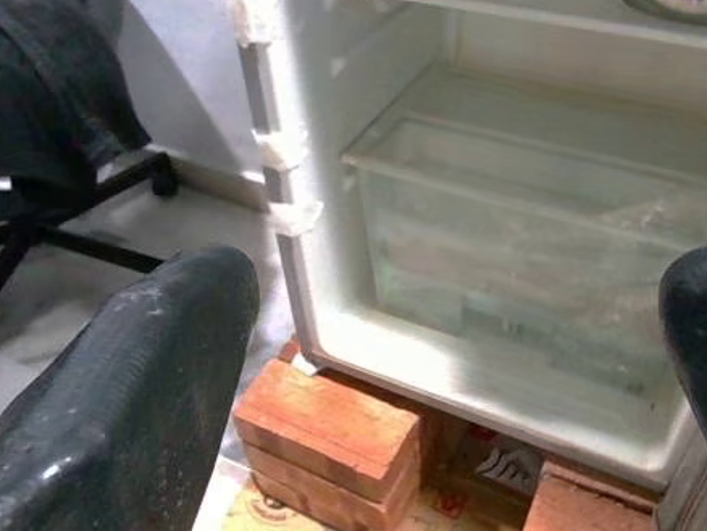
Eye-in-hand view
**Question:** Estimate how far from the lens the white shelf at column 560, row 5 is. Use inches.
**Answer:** ~19.0 in

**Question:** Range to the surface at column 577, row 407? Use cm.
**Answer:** ~68.0 cm

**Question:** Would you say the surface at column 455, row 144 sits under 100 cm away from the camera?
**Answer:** yes

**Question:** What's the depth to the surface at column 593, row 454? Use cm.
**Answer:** ~64.6 cm

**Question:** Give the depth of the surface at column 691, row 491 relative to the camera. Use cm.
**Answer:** ~54.3 cm

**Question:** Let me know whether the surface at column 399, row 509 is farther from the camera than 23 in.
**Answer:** yes

